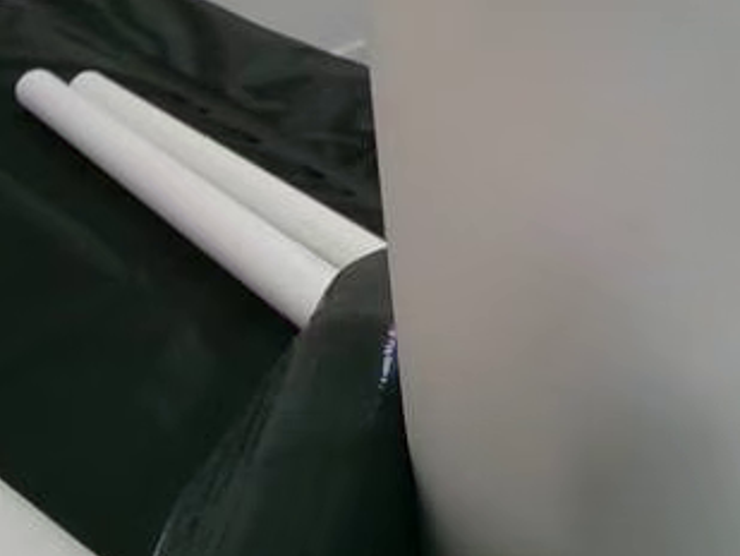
What's the distance to the surface at x=408, y=226 from the camera position? A rough figure will do. Say it as you would aloud.
Six centimetres.
What's the range from the camera to the surface at x=259, y=422? A rough figure will do. Say it as you would aloud.
Seven centimetres.
depth from camera for the surface at x=417, y=427
A rough figure will do. Say it as you would aloud.
Six centimetres.
Quick check: how far is the surface at x=575, y=267 from the surface at x=607, y=422? A rough figure will do. Say it as you would aloud.
One centimetre.
